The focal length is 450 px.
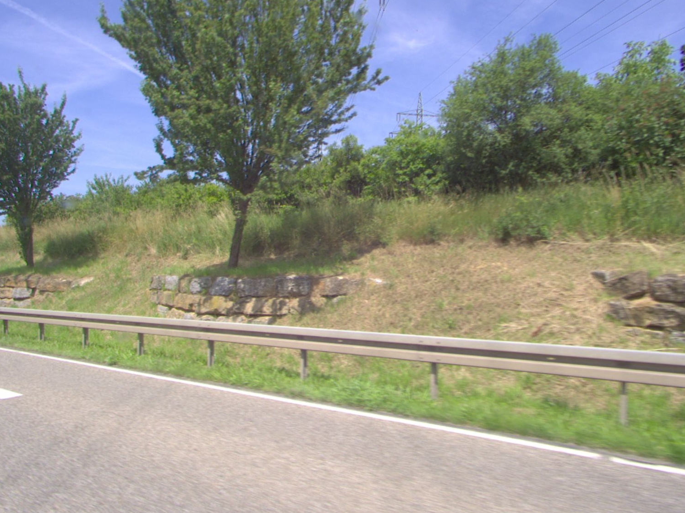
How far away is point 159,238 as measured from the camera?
54.1 feet

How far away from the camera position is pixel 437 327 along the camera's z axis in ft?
26.2

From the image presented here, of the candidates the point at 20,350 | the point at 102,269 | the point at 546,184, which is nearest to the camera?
the point at 20,350

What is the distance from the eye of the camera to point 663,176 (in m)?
9.69

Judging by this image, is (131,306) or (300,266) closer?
(300,266)

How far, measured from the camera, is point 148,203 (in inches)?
832

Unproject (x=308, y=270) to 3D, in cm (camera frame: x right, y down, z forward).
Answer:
(-79, 32, 1055)

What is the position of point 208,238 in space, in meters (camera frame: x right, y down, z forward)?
(-4.44, -0.57, 15.00)

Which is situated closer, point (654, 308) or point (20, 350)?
point (654, 308)

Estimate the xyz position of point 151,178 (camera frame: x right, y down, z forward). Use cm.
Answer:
(-433, -171, 1034)

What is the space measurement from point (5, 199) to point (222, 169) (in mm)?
12555

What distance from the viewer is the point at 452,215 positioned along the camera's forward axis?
11.2 meters

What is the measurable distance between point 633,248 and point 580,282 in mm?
1465

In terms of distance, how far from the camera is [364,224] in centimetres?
1209

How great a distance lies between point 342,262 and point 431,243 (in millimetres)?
2232

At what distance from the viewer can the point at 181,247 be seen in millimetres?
15987

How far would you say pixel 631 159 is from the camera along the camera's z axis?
966 centimetres

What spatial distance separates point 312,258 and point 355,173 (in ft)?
14.0

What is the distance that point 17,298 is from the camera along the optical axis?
1677 centimetres

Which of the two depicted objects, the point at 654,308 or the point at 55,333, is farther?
the point at 55,333

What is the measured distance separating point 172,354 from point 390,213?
673cm

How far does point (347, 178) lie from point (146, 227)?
8.12 meters

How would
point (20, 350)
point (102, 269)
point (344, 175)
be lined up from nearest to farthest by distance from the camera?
point (20, 350) → point (344, 175) → point (102, 269)
